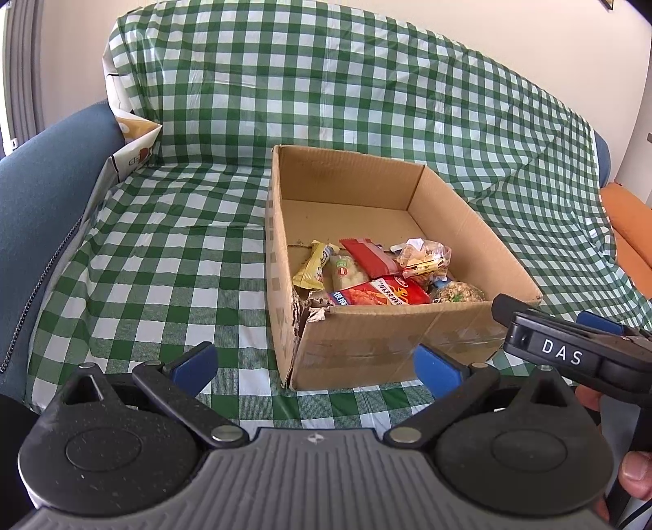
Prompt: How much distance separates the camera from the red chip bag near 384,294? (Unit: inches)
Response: 13.4 inches.

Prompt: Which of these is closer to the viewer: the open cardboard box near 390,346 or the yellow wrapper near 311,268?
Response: The open cardboard box.

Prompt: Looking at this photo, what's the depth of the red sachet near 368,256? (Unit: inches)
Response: 15.1 inches.

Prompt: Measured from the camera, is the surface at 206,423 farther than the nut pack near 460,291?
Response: No.

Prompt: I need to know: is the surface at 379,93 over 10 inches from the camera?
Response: Yes.

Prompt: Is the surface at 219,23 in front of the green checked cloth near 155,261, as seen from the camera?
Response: No.

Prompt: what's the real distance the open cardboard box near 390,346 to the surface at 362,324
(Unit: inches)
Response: 2.0 inches.

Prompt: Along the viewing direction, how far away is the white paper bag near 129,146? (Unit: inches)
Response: 18.2 inches.

